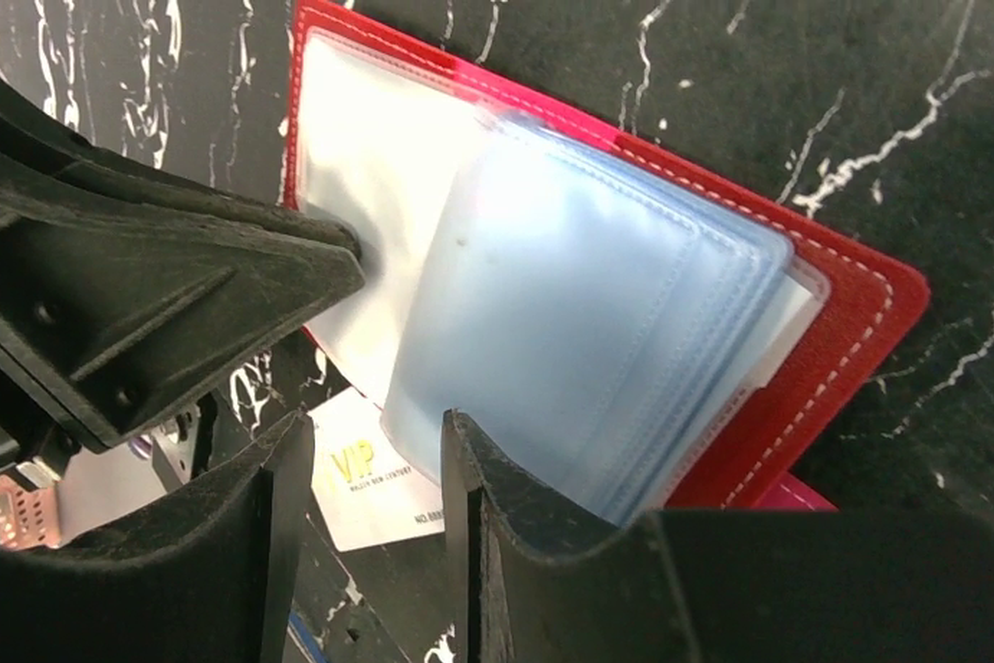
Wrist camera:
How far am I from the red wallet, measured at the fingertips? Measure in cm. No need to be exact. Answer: Approximately 10 cm.
